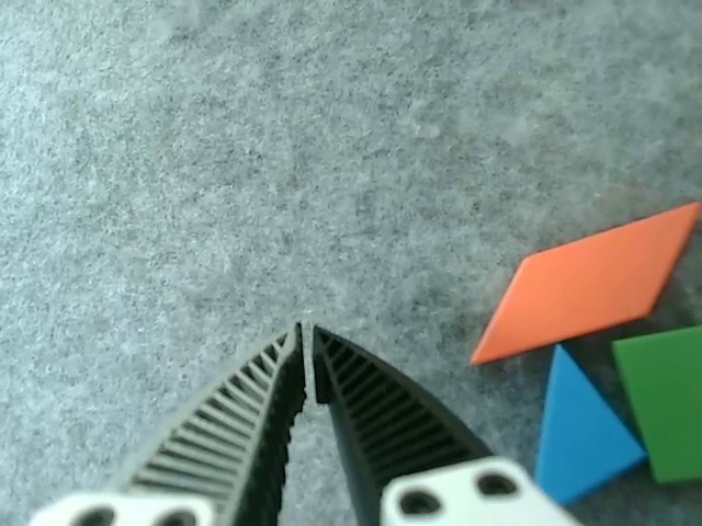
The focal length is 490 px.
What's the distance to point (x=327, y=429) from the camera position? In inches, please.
6.2 inches
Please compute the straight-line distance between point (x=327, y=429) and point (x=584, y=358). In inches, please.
3.1 inches
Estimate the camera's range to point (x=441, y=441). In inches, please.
3.5 inches
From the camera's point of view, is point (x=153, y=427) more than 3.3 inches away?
yes
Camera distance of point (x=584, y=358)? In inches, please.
5.5 inches
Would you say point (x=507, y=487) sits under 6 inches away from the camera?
yes
